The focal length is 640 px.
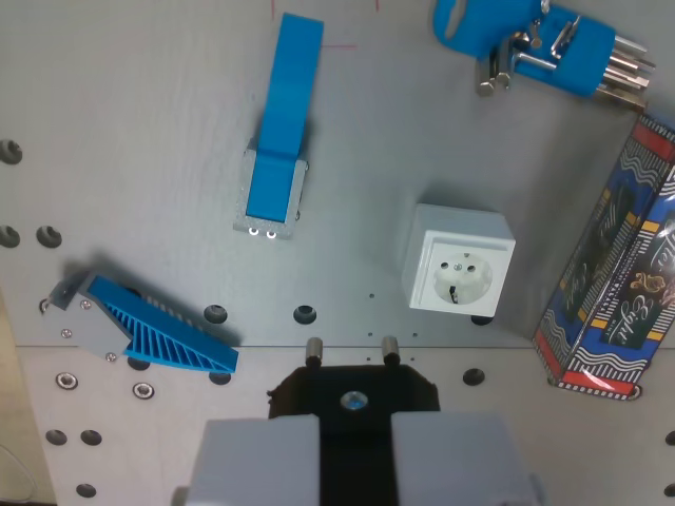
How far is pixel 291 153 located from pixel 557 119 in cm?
18.1

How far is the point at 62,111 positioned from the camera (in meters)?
0.421

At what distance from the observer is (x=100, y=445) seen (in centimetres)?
56.2

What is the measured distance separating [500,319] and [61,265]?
0.339 metres

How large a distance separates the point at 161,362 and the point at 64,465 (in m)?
0.182

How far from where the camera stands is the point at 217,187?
449mm

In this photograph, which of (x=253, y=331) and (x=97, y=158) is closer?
(x=97, y=158)

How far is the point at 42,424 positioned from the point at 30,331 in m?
0.096

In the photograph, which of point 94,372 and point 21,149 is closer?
point 21,149

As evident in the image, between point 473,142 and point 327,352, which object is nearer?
point 473,142

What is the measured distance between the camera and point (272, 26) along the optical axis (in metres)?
0.399

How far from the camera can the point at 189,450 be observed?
567mm

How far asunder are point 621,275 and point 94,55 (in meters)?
0.365

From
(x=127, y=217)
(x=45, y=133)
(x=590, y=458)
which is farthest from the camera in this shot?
(x=590, y=458)

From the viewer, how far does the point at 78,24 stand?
39.5 cm

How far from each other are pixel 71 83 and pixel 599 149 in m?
0.356

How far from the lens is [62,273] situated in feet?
1.572

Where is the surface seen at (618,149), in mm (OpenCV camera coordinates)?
(189, -79, 442)

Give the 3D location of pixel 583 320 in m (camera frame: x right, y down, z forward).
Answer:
(0.165, 0.039, 0.440)

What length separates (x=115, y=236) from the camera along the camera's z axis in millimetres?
465

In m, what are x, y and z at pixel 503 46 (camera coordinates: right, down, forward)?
(0.097, -0.132, 0.389)

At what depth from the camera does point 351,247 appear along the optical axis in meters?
0.474

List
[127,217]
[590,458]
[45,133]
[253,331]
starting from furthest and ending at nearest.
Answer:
[590,458]
[253,331]
[127,217]
[45,133]
